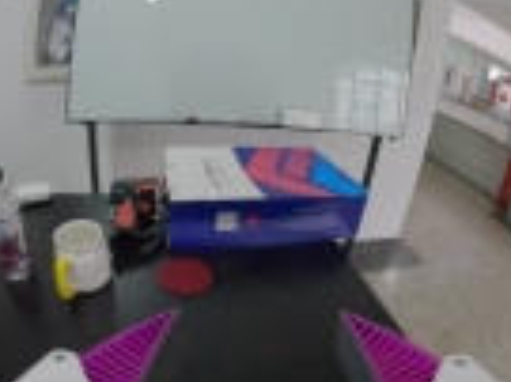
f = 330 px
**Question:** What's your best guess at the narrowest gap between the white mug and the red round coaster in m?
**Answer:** 0.077m

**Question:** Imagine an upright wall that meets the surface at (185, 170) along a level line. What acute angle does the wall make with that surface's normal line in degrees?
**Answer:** 4 degrees

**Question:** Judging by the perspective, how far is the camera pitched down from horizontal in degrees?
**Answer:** 24 degrees

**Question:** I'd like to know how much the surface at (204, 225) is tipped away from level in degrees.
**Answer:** 82 degrees

